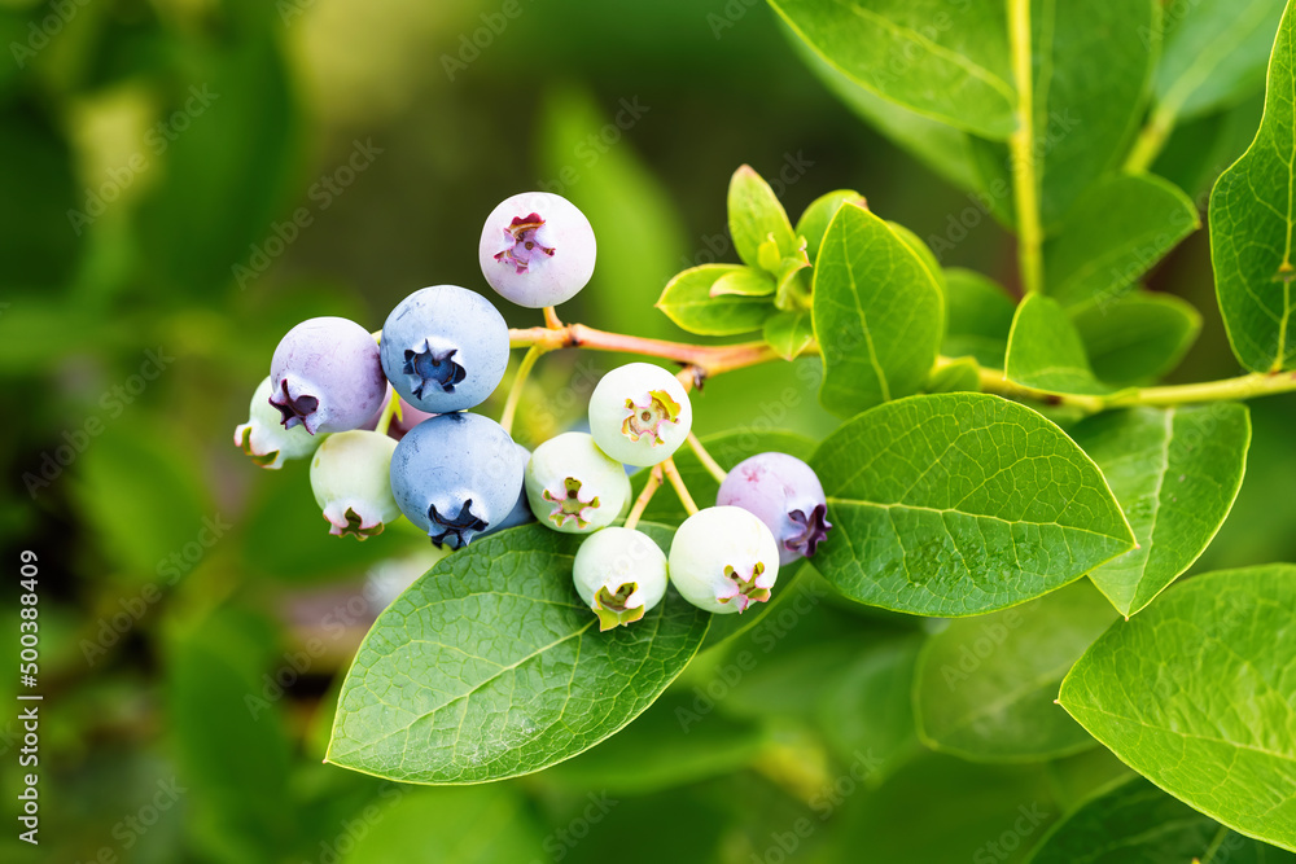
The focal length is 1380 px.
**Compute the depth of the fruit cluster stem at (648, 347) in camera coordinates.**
approx. 162 millimetres

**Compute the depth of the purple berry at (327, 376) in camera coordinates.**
approx. 150 millimetres

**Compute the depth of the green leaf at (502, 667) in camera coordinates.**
approx. 155 millimetres

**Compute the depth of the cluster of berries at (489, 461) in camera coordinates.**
approx. 150 millimetres

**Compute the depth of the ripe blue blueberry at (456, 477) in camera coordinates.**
approx. 148 millimetres

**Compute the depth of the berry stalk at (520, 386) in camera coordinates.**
approx. 158 millimetres

